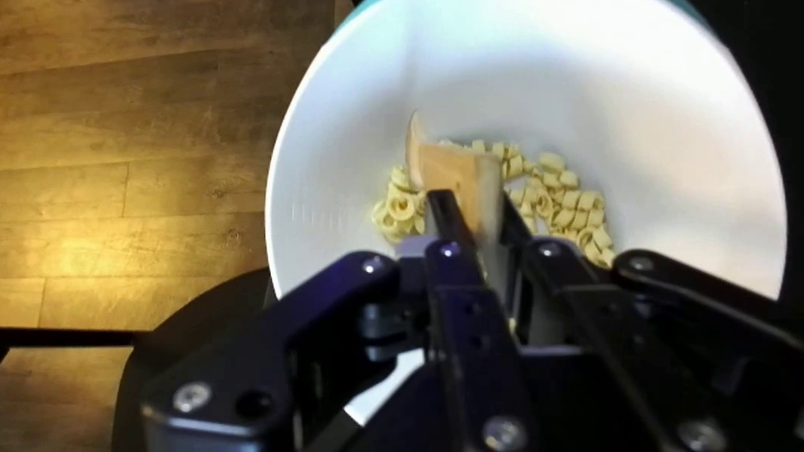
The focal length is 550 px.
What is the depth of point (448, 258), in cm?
12.1
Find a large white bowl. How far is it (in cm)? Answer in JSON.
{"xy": [538, 54], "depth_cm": 37.0}
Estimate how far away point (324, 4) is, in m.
1.439
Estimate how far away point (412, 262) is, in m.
0.132
